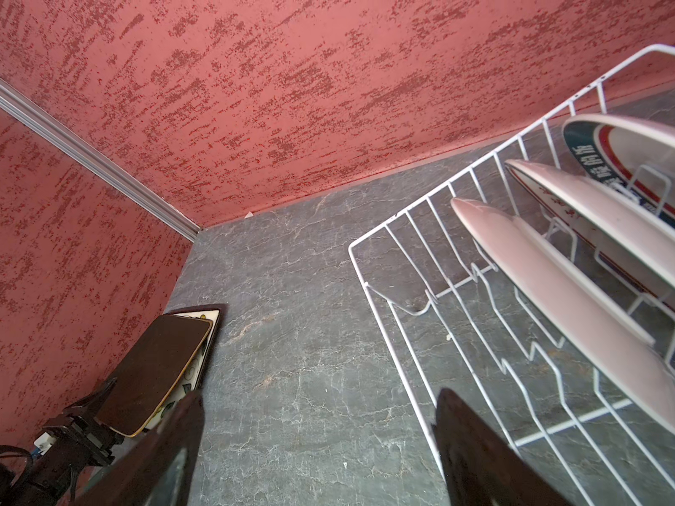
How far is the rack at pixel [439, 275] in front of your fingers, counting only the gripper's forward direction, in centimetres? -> 25.9 centimetres
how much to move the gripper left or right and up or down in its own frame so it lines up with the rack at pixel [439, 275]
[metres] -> 0.170 metres to the right, then 0.116 metres down
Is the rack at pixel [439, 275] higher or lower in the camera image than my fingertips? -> higher
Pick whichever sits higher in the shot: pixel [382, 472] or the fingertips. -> the fingertips
